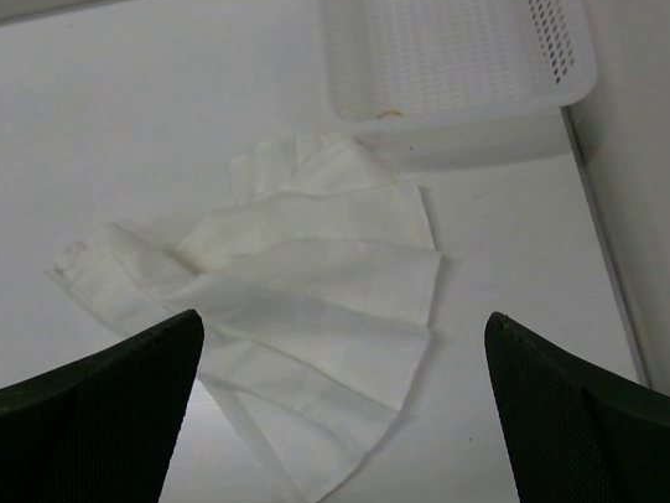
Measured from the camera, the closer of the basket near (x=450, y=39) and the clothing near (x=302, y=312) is the clothing.
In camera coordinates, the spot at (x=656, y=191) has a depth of 42.4 cm.
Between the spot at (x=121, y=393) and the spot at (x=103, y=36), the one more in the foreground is the spot at (x=121, y=393).
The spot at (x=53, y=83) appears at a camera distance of 66.9 cm.
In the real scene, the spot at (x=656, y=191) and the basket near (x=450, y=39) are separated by 29.8 cm, point to point.
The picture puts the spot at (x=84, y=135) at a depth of 63.4 cm.
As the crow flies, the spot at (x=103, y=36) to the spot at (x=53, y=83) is 9.2 cm.
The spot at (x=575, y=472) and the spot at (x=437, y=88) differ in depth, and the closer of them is the spot at (x=575, y=472).
